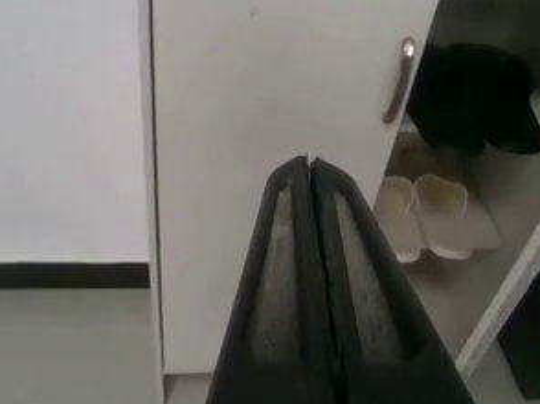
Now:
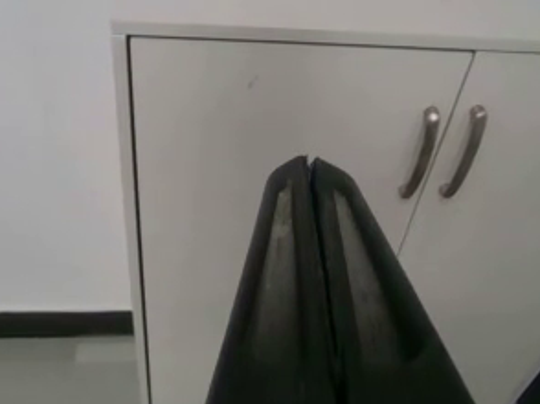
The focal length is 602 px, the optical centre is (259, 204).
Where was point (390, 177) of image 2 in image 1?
[373, 103]
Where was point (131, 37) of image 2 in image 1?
out of view
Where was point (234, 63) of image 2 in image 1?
out of view
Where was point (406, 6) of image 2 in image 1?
out of view
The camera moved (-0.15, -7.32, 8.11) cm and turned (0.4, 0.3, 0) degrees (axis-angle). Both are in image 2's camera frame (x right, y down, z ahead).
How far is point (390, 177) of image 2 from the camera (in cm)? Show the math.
In image 1: (373, 103)
Lens distortion: small
With the camera's turn undone = (373, 103) rotated by (-0.4, -0.3, 0) degrees = (370, 107)
Parallax in y = 107 - 177 = -70 px
Pixels from centre = 107 - 204 = -97 px
Depth = (focal length * move down - pixels from centre * move ahead) / parallax = (602 * (-7.32) - (-97) * 8.11) / (-70) = (-4406.64 - (-786.67)) / (-70) = -3619.97 / (-70) = 51.7 cm
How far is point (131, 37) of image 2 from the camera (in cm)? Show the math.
In image 1: out of view, so can't triangulate
Depth by eye: about 38.6 cm
